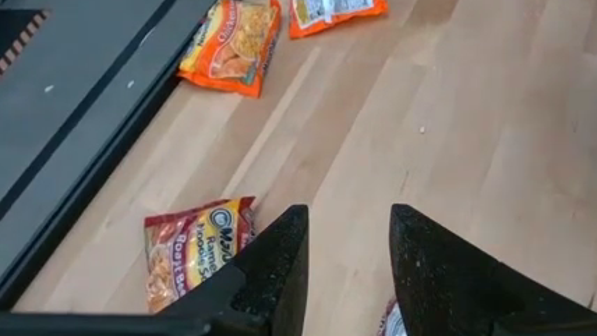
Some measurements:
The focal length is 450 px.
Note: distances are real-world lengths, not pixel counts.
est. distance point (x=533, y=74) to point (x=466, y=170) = 0.132 meters
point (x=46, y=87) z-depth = 2.034 meters
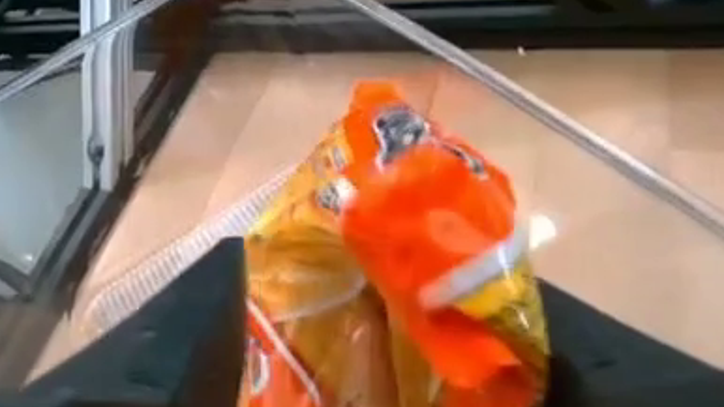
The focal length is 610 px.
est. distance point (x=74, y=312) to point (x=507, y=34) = 0.237 meters
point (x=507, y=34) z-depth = 0.297 meters
